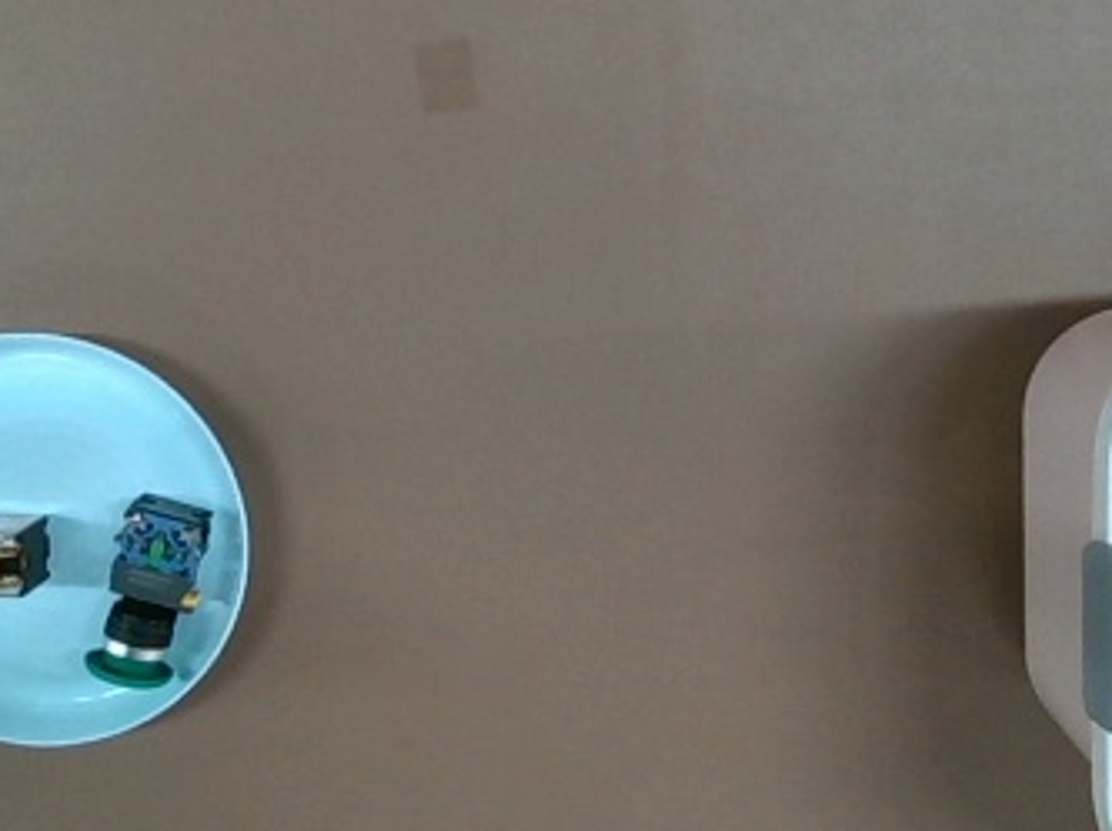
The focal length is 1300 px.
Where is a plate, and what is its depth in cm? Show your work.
Pixel: (55, 425)
Edges: (36, 335), (36, 745)
Apparent size = 745 − 335 = 410 px
Physical size ≈ 18.3 cm
Distance from the camera = focal length × physical size ÷ apparent size = 1300 × 18.3 ÷ 410 = 58.0 cm
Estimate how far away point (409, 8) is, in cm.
54.9
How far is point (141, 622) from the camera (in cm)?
55.4
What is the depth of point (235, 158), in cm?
55.7
